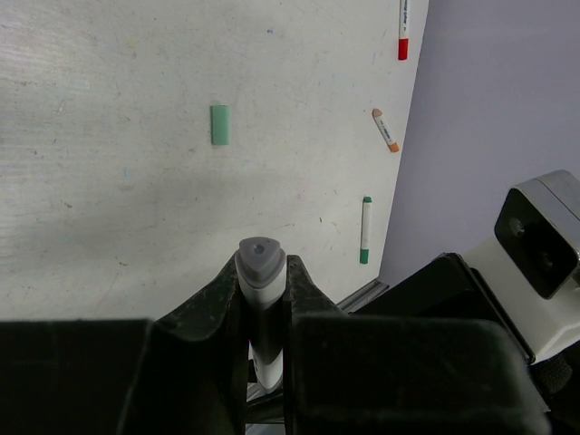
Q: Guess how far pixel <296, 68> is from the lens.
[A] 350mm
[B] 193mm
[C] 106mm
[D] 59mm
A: A
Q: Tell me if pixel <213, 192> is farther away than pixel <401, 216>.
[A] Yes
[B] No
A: B
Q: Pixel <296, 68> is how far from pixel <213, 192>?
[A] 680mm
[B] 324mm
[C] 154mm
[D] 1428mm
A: C
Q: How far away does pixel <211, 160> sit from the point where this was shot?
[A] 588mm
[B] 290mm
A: B
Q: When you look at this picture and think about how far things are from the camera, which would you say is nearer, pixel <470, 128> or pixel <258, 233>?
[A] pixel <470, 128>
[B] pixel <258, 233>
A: B
